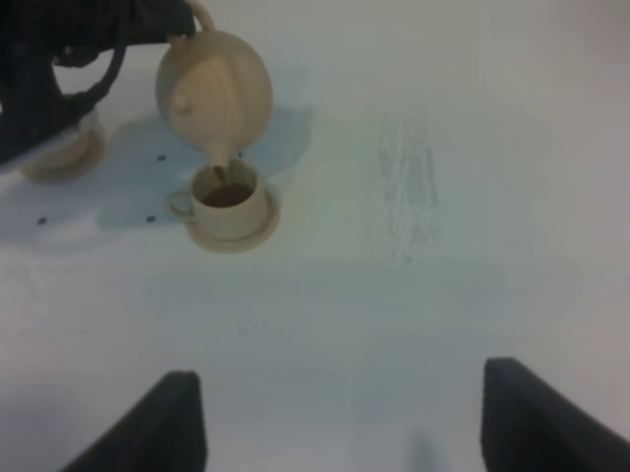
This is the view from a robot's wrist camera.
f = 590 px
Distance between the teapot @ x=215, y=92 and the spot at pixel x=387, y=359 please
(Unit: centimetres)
20.3 centimetres.
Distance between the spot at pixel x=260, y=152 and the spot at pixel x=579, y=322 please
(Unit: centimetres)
28.9 centimetres.
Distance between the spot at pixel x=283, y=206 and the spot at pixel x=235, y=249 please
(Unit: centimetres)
5.7 centimetres.
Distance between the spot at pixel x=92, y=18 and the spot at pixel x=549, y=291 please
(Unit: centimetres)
33.7 centimetres.
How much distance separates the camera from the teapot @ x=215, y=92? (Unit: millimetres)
375 millimetres.
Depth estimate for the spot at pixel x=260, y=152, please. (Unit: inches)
20.6 inches.
